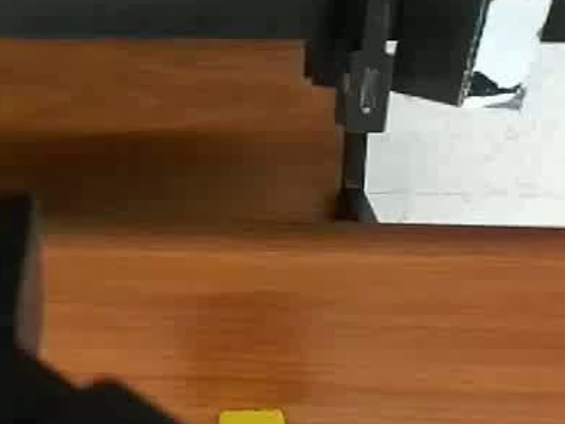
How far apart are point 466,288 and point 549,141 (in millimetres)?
814

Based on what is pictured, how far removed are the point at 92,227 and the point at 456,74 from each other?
16.7cm

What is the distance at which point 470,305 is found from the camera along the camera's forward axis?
0.474 m

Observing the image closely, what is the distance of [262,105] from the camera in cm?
107.9

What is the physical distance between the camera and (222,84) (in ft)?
3.505

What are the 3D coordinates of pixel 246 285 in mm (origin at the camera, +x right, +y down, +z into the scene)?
(-16, 31, 463)

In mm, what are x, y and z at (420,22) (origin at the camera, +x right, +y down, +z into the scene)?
(57, -80, 449)

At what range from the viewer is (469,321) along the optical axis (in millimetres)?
477

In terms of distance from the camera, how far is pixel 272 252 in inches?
18.04

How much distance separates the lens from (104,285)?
458mm

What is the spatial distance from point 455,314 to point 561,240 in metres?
0.055

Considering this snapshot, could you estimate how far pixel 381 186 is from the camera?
1257mm

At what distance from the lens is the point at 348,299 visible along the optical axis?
0.469 metres

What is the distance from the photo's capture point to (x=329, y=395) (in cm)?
48.6

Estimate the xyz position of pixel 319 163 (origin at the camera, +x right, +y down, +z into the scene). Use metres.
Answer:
(0.037, -0.052, 1.107)
